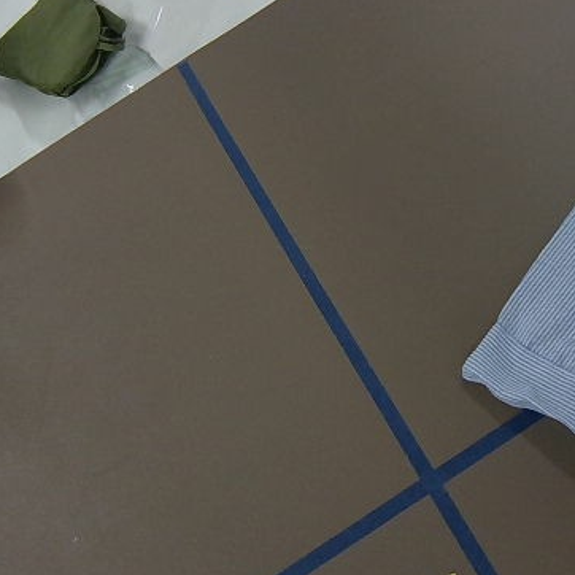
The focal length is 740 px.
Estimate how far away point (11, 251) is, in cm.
58.0
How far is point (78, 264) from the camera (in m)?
0.561
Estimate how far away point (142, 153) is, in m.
0.590
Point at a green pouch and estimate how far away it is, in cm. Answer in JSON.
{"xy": [65, 37], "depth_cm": 74.7}
